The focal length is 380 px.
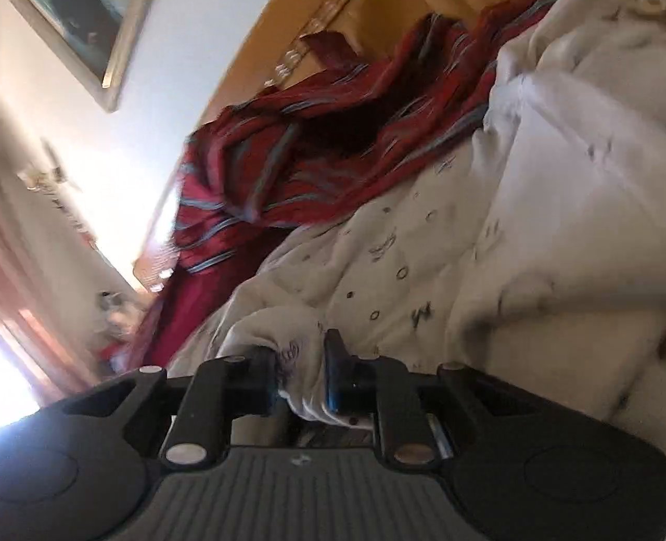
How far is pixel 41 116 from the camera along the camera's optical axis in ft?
4.925

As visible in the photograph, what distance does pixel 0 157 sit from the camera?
6.747 ft

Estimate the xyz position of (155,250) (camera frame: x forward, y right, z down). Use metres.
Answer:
(1.457, -0.711, -0.073)

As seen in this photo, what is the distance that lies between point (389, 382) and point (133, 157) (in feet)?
4.927

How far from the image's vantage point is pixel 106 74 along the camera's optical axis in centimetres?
105.5

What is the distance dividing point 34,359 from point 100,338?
1.620 ft

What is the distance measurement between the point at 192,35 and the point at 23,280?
213.5 centimetres

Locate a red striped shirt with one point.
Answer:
(280, 176)

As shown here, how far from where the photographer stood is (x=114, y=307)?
223.9cm

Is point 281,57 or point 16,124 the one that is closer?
point 281,57

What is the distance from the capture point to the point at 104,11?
0.871m

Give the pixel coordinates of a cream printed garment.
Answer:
[431, 274]

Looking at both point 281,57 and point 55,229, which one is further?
point 55,229

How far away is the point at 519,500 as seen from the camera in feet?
0.150

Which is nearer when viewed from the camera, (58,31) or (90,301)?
(58,31)

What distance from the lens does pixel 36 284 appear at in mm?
2017

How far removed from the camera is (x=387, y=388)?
81mm

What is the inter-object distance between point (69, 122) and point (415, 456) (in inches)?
76.11

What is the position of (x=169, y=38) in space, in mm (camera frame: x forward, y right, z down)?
(848, -432, -624)
